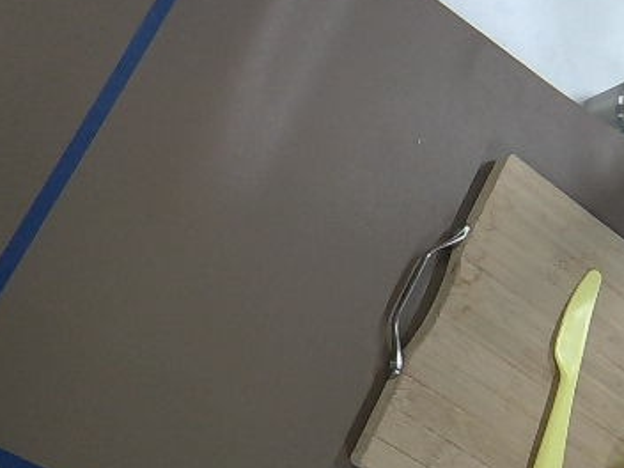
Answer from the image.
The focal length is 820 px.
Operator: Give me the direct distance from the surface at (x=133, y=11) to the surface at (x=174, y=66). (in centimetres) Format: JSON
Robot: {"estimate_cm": 3.9}
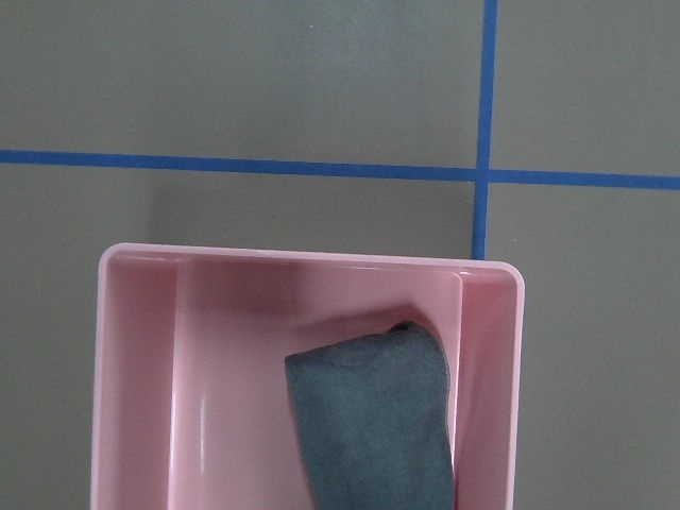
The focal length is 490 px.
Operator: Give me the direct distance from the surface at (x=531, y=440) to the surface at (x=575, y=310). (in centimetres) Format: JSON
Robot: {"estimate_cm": 10.8}
